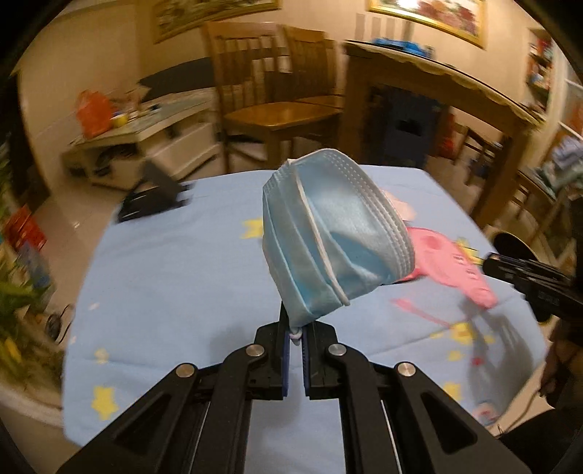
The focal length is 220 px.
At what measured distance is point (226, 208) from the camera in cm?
31.5

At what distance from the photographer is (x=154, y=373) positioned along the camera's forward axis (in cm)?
15.8

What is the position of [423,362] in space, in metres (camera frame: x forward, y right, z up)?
(0.163, 0.121, -0.103)

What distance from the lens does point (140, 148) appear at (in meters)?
0.93

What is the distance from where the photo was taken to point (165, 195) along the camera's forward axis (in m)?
0.31

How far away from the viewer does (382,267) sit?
7.8cm

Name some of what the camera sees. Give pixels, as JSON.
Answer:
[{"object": "wooden dining table", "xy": [437, 80]}]

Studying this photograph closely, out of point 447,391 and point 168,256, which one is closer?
point 447,391

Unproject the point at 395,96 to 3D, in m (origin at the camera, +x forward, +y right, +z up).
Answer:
(1.048, 0.644, 0.974)

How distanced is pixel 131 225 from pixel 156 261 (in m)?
0.12

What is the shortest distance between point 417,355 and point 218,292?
20.9cm

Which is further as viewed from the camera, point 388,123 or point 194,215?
point 388,123

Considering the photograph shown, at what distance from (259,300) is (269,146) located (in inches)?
26.10

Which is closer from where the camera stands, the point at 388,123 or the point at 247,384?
the point at 247,384

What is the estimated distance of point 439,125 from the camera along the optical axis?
1.46 m

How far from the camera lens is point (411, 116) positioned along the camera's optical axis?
1.11 metres

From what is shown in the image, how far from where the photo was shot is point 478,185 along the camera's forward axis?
141.5cm

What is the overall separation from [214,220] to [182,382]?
265 mm
